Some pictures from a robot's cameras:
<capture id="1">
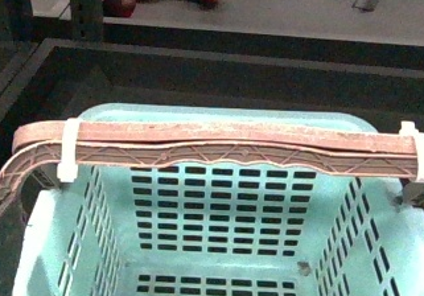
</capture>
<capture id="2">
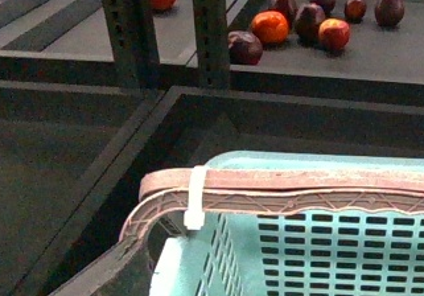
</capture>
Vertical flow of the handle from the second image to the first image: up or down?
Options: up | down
up

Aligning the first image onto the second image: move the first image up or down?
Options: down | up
down

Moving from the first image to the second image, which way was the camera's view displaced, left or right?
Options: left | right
left

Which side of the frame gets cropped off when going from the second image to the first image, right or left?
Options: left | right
left

